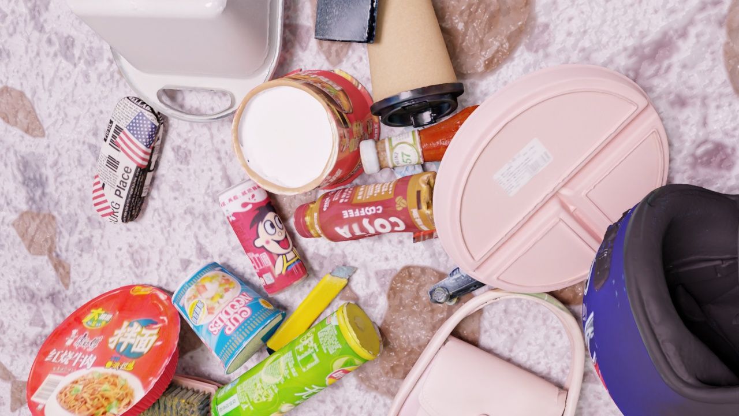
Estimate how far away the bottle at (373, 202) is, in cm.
55.7
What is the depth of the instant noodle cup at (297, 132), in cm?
54.4
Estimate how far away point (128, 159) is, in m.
0.621
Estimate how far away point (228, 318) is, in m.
0.584
